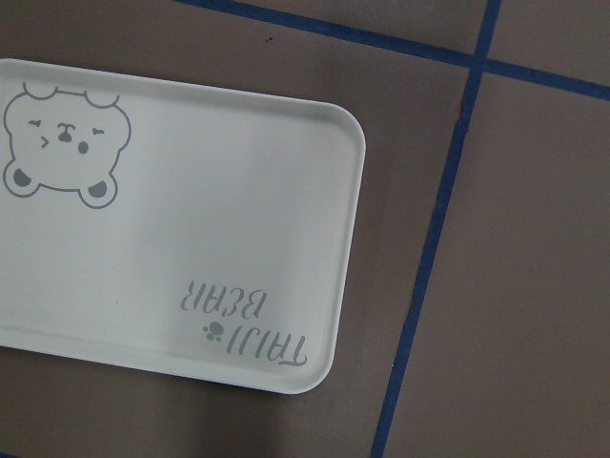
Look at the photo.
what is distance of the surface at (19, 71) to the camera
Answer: ~13.5 inches
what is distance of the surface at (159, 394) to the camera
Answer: ~13.9 inches
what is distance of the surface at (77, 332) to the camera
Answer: ~13.9 inches
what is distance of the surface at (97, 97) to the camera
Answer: ~13.6 inches
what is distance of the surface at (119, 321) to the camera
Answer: ~13.8 inches
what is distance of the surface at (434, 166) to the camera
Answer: ~13.3 inches
